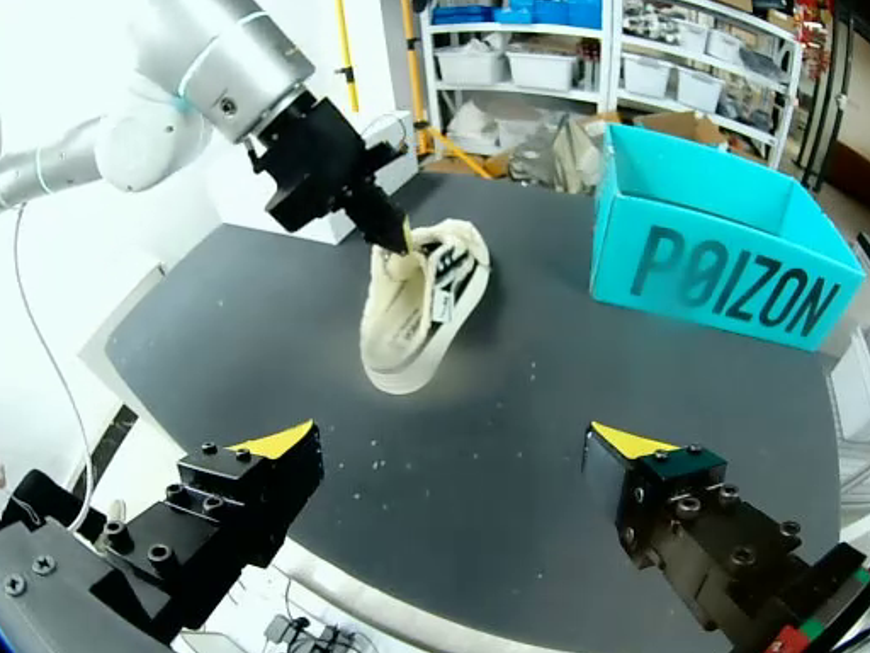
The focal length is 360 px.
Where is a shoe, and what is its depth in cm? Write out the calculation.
Location: (406, 330)
Edge pixels: (367, 298), (469, 313)
Size in the image = sqrt((469 - 367)^2 + (313 - 298)^2) = 103 px
Real size: about 12.0 cm
Distance = focal length * real size / size in the image = 360 * 12.0 / 103 = 41.9 cm
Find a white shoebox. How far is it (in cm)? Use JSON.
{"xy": [240, 191], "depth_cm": 58.5}
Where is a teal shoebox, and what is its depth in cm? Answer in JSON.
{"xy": [712, 240], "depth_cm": 31.7}
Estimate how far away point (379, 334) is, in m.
0.38
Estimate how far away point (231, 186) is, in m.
0.58
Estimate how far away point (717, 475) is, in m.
0.07
